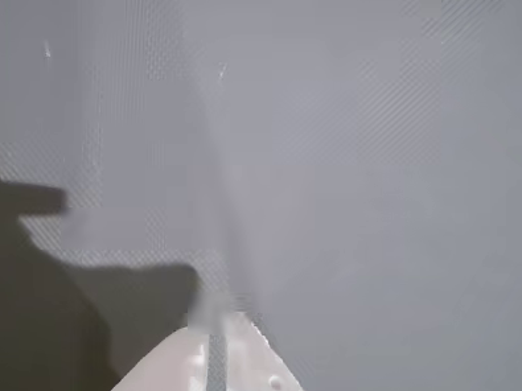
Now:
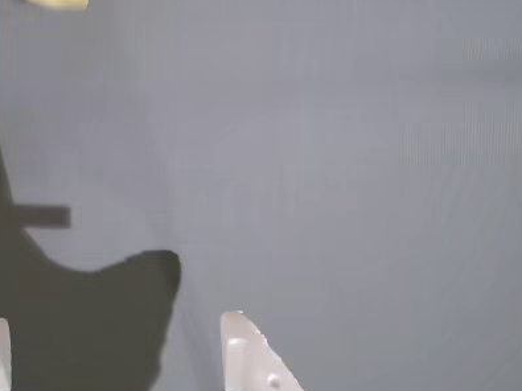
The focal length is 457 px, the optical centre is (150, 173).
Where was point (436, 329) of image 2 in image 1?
[498, 48]
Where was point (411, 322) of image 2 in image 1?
[473, 33]
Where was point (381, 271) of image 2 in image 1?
out of view
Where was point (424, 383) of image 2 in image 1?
[472, 116]
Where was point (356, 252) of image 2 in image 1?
out of view
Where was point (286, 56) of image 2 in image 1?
out of view
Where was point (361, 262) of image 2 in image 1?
out of view
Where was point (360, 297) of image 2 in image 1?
out of view
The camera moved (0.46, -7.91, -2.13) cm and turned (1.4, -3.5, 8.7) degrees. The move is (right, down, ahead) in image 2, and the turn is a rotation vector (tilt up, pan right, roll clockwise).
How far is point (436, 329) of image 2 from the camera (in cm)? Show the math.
Match in image 1: (498, 48)
Lens distortion: small
Without the rotation = (498, 48) rotated by (-1.4, 3.5, -8.7) degrees = (518, -1)
Disparity in y = -1 - 329 = -330 px
Pixels from centre = -1 - 173 = -174 px
Depth = (focal length * move down - pixels from centre * move ahead) / disparity = (457 * (-7.91) - (-174) * (-2.13)) / (-330) = (-3614.87 - 370.62) / (-330) = -3985.49 / (-330) = 12.1 cm
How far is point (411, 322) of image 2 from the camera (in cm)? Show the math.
Match in image 1: (473, 33)
Lens distortion: small
Without the rotation = (473, 33) rotated by (-1.4, 3.5, -8.7) degrees = (488, -12)
Disparity in y = -12 - 322 = -334 px
Pixels from centre = -12 - 173 = -185 px
Depth = (focal length * move down - pixels from centre * move ahead) / disparity = (457 * (-7.91) - (-185) * (-2.13)) / (-334) = (-3614.87 - 394.05) / (-334) = -4008.92 / (-334) = 12.0 cm
